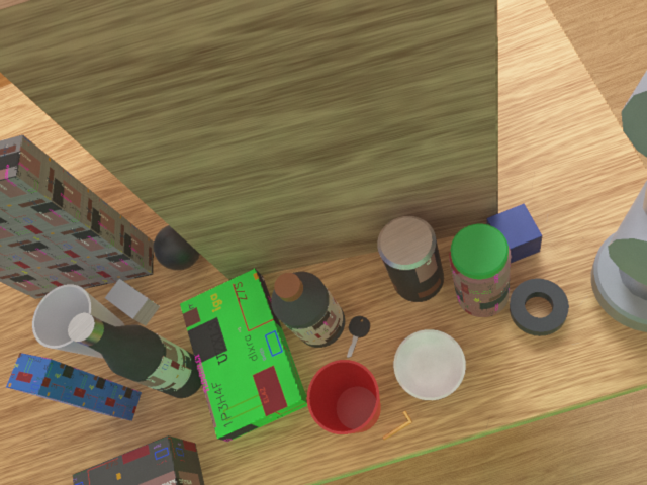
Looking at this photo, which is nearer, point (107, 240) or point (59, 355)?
point (107, 240)

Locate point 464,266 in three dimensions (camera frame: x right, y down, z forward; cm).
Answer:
(14.6, 2.5, 63.3)

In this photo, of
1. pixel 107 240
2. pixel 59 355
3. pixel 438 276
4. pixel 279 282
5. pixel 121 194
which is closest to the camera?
pixel 279 282

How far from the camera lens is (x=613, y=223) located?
759mm

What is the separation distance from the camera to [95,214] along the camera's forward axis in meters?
0.780

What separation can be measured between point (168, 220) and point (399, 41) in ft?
1.129

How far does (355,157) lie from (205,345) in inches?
13.27

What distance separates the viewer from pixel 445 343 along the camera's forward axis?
740mm

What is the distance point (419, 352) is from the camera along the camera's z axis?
29.55 inches

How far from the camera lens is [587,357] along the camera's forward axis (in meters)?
0.703

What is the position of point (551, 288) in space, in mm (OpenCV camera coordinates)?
(270, 55, 726)

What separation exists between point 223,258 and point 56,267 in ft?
0.808

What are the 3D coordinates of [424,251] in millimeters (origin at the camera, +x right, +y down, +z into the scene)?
(111, 9, 676)

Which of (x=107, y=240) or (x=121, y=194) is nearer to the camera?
(x=107, y=240)

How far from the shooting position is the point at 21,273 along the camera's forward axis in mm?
852

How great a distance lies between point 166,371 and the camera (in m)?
0.726

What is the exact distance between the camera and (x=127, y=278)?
0.903m

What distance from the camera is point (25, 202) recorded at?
69.3 cm

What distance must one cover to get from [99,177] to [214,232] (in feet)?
1.236

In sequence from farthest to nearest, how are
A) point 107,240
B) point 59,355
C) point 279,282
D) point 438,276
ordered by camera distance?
point 59,355 > point 107,240 > point 438,276 > point 279,282

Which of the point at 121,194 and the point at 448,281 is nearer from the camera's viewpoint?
the point at 448,281

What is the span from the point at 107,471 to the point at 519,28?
0.824 meters

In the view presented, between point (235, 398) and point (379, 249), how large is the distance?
0.260m
